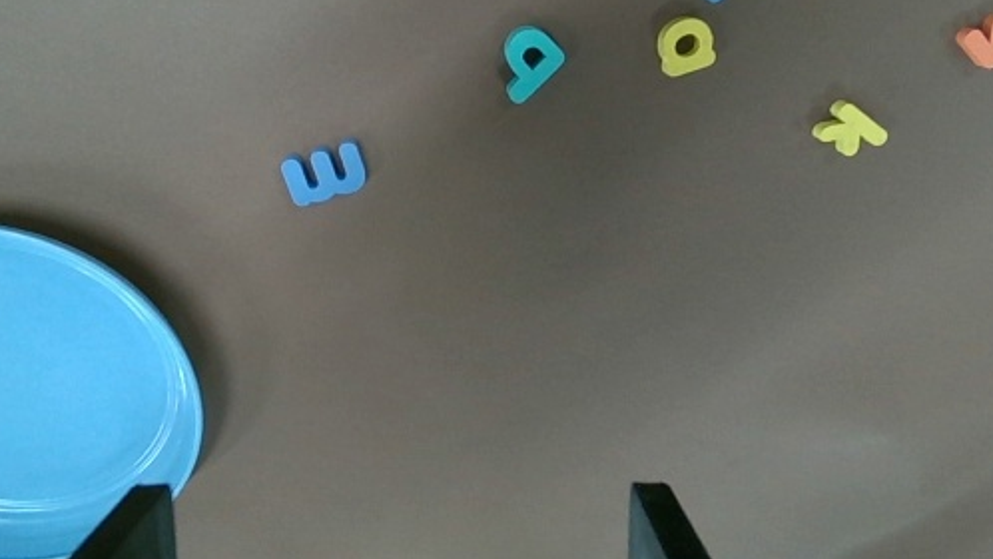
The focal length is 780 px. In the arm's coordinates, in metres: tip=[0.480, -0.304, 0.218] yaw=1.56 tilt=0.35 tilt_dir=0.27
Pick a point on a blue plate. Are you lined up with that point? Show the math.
Blue plate: pixel (0, 388)
Where the gripper would land: (382, 151)
Offset right in the image ≈ -0.198 m
Offset up in the image ≈ -0.110 m
Image right, in the arm's axes = (cos(yaw), sin(yaw)) = (cos(1.56), sin(1.56)) = (0.011, 1.000)
Image up, in the arm's axes = (-sin(yaw), cos(yaw)) = (-1.000, 0.011)
Move = offset right × image right + offset up × image up = -0.198 × (0.011, 1.000) + (-0.110) × (-1.000, 0.011) = (0.108, -0.199) m
New position = tip + move = (0.480, -0.304) + (0.108, -0.199) = (0.588, -0.503) m
Distance to move = √(0.108² + (-0.199)²) = 0.226 m
Lined up (within 0.02 m)? 0.226 ≥ 0.02, so no
